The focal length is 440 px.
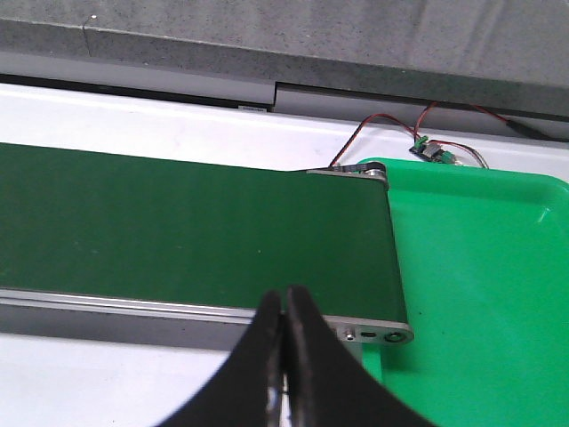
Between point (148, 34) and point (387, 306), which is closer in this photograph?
point (387, 306)

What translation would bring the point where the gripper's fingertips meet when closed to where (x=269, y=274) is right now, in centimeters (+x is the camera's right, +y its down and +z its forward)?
(-1.2, 2.3, 21.8)

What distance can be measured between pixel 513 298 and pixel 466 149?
0.213 m

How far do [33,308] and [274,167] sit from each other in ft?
0.932

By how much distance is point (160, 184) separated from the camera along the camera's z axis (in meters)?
0.383

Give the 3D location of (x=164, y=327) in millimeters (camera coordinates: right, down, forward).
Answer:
(-88, 94, 331)

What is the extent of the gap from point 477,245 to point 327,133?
0.735 feet

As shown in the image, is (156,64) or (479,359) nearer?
(479,359)

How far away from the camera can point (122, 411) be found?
1.054 feet

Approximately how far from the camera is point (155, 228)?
352mm

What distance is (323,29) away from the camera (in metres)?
0.554

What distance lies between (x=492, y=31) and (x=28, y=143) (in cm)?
60.4

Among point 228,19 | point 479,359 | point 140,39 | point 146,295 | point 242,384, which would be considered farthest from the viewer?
point 228,19

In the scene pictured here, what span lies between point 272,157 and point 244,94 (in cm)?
10.8

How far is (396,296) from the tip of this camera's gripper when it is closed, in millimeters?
233

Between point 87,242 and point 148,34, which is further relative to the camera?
point 148,34

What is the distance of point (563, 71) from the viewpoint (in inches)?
21.37

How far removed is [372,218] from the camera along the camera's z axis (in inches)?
15.06

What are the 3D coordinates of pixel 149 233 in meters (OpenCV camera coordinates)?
(-0.105, 0.024, 0.348)

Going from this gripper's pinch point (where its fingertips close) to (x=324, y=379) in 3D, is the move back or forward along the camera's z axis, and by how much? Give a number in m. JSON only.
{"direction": "back", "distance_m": 0.045}

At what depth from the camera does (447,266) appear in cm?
43.5

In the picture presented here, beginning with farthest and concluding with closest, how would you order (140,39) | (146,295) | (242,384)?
(140,39), (146,295), (242,384)

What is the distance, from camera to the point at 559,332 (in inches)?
15.60

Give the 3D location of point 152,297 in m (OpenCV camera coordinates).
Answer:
(-0.092, 0.067, 0.312)

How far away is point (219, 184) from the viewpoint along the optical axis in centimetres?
39.1

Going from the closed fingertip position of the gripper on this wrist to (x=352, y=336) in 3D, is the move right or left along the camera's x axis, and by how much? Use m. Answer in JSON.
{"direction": "right", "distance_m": 0.049}

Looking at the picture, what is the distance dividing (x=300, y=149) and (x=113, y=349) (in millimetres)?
306
